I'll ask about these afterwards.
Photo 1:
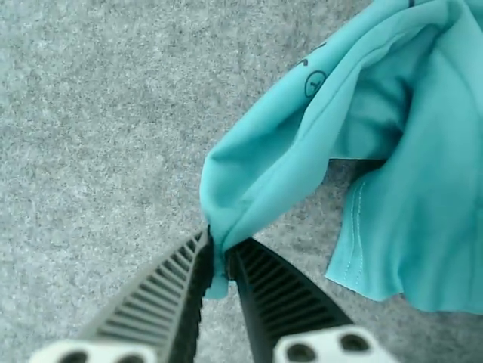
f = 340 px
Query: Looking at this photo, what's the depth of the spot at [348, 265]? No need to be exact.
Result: 180 millimetres.
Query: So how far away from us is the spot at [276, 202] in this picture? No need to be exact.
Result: 120 millimetres.
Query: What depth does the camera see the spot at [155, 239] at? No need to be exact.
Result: 200 millimetres.
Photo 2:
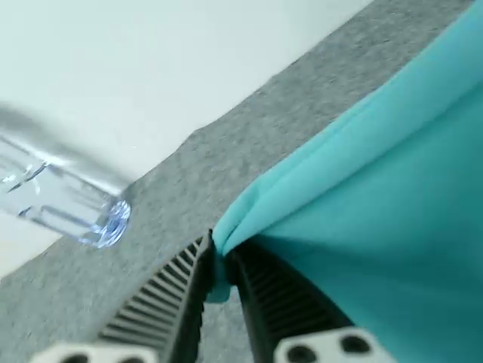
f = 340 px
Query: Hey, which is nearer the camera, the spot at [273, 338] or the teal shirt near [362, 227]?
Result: The spot at [273, 338].
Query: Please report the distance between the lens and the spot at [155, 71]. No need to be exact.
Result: 345 millimetres.
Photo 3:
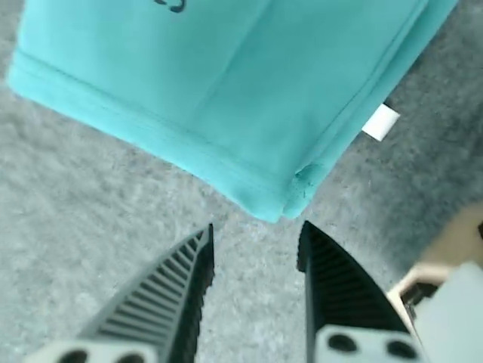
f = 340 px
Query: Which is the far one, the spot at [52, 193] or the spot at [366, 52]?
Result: The spot at [52, 193].
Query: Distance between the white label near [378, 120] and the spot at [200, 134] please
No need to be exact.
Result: 77 millimetres.
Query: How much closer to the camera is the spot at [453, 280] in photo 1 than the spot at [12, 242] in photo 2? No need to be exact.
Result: 260 millimetres.
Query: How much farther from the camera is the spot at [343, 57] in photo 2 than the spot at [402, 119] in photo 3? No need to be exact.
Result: 164 millimetres.
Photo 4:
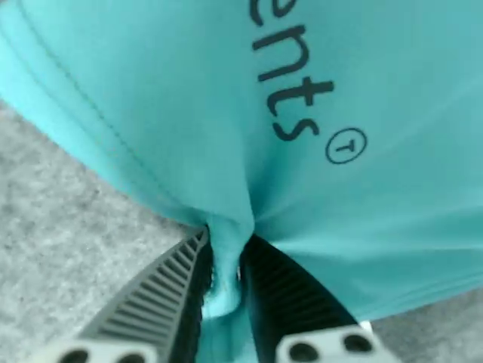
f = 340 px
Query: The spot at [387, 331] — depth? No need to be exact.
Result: 142 millimetres.
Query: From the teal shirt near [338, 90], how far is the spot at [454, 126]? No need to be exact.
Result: 37 millimetres.
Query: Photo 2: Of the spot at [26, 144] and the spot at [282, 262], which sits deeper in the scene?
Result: The spot at [26, 144].
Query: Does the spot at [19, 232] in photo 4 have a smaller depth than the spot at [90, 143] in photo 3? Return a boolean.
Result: True
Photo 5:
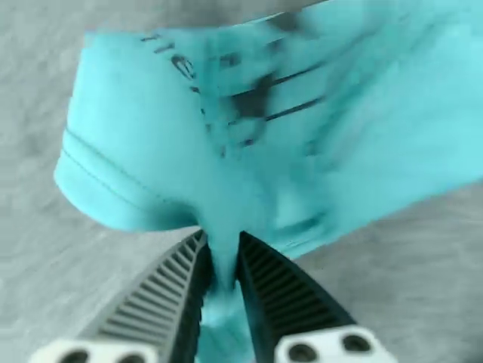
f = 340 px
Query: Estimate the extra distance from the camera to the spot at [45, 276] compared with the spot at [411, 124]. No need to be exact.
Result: 44 millimetres.
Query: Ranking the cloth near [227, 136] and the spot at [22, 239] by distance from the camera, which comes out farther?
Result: The spot at [22, 239].
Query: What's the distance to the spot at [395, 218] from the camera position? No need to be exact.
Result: 210 millimetres.
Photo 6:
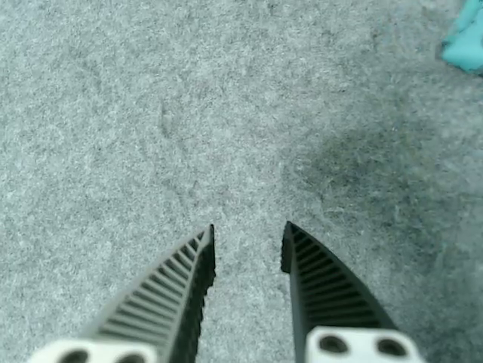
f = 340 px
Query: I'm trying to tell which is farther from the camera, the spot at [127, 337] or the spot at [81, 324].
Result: The spot at [81, 324].
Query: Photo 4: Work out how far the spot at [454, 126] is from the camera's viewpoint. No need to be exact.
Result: 101 millimetres.
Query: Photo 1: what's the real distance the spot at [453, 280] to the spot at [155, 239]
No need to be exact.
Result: 160 millimetres.
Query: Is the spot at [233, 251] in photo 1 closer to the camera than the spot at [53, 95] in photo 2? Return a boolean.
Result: True
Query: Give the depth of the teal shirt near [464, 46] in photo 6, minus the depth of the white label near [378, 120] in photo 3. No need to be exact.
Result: 45 millimetres.
